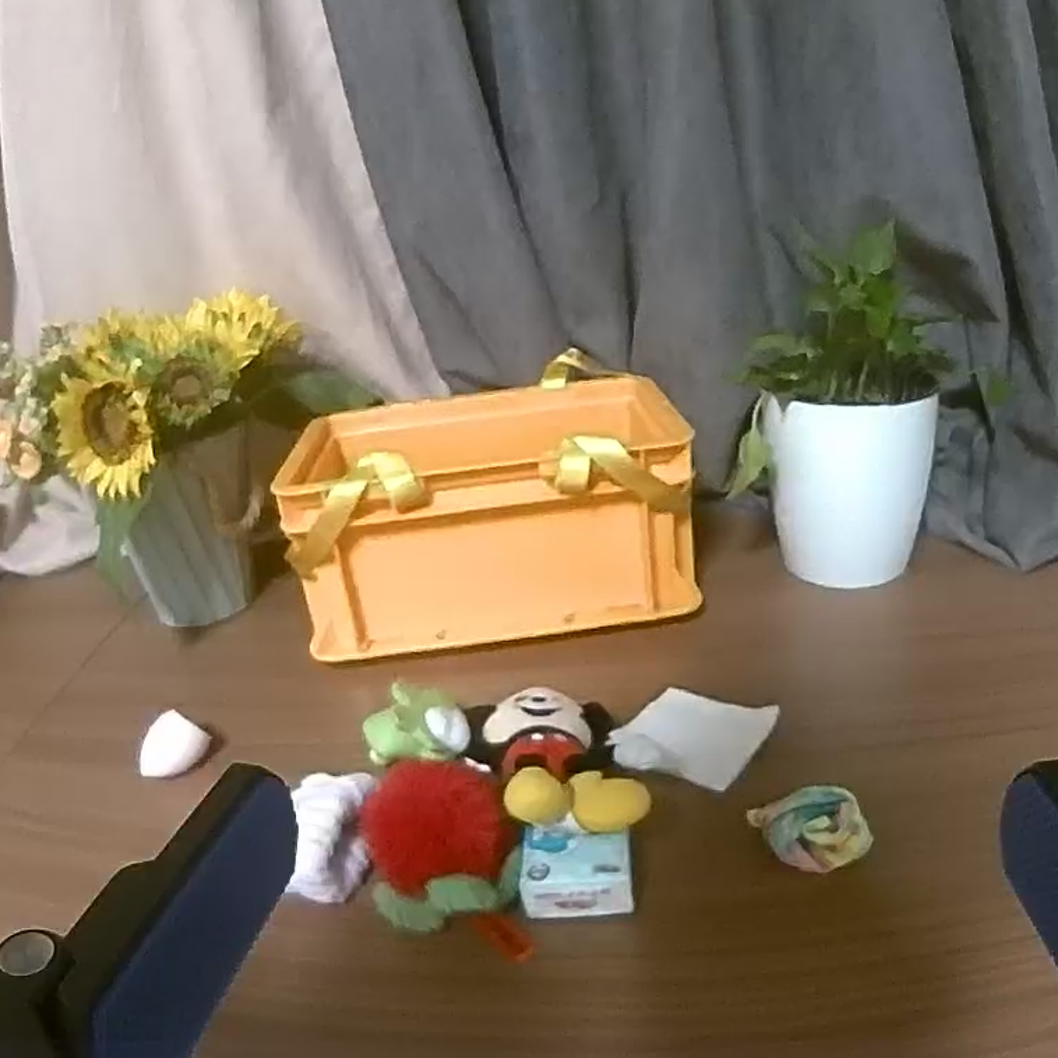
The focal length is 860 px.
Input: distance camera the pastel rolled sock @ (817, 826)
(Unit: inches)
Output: 15.0 inches.
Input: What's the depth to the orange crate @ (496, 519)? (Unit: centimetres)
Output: 57.2 centimetres.
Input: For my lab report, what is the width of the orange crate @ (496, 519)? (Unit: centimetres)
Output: 27.0 centimetres.
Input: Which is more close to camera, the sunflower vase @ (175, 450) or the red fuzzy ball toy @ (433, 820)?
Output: The red fuzzy ball toy.
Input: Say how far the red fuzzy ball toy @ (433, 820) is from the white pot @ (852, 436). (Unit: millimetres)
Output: 385 millimetres.
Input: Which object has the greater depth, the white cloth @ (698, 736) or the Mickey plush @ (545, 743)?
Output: The white cloth.
